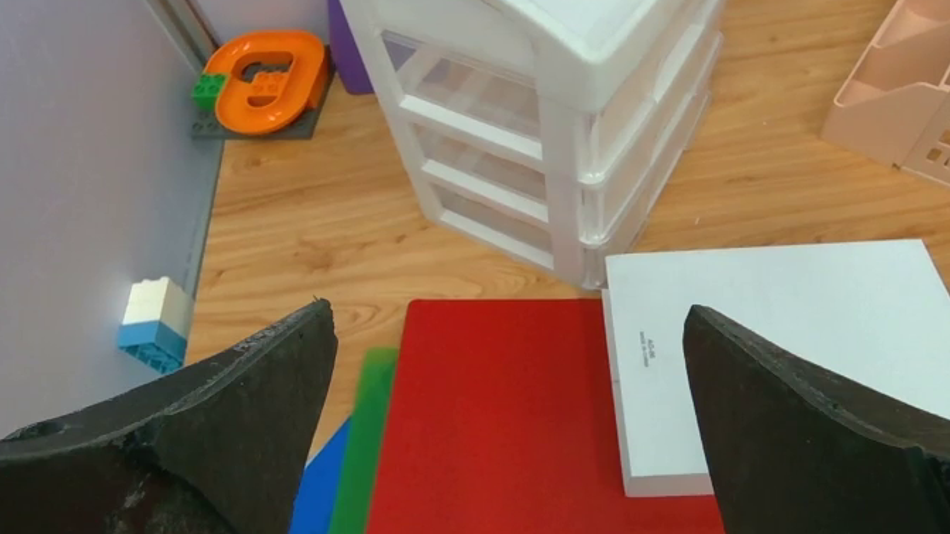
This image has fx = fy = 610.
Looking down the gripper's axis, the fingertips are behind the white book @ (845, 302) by 141 mm.
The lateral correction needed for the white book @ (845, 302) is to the right.
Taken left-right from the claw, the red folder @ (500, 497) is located 7 mm left.
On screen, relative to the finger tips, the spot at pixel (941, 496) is lower.
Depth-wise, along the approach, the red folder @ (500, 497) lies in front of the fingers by 36 mm.
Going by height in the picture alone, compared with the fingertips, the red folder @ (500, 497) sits lower.
